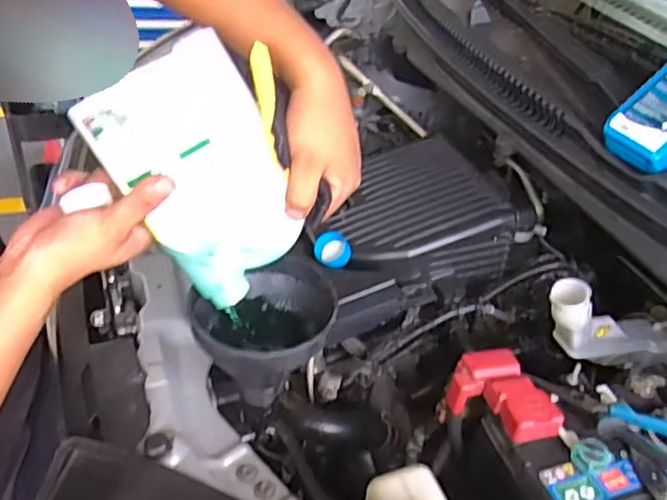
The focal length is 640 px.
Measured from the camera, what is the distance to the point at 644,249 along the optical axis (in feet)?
2.208

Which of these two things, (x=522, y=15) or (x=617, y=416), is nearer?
(x=617, y=416)

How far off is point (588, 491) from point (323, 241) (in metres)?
0.407

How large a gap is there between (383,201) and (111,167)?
0.424m

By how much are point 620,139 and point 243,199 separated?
1.340 ft

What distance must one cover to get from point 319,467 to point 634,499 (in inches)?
18.49

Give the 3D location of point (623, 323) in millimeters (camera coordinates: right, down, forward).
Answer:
(354, 90, 779)

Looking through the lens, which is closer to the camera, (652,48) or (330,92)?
(330,92)

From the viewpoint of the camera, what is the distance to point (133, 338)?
705 mm

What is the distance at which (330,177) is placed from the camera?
1.740ft

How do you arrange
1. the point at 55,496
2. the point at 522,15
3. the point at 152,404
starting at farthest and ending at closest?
the point at 522,15, the point at 152,404, the point at 55,496

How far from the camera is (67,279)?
0.501 meters

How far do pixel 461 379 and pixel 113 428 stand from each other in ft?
1.112

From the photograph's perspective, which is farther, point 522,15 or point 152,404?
point 522,15

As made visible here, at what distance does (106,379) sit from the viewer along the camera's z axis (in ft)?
2.127

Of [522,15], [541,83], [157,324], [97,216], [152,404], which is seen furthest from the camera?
[522,15]

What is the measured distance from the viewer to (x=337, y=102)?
0.516 meters

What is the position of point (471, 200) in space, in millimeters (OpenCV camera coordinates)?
(178, -63, 823)

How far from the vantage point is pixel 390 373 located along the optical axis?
88.7 centimetres

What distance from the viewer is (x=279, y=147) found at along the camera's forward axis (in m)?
0.515

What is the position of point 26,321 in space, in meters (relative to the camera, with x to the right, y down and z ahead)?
(-0.238, 0.055, 0.494)

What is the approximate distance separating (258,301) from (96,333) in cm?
21.6

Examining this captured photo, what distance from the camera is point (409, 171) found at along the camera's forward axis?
88.9 centimetres
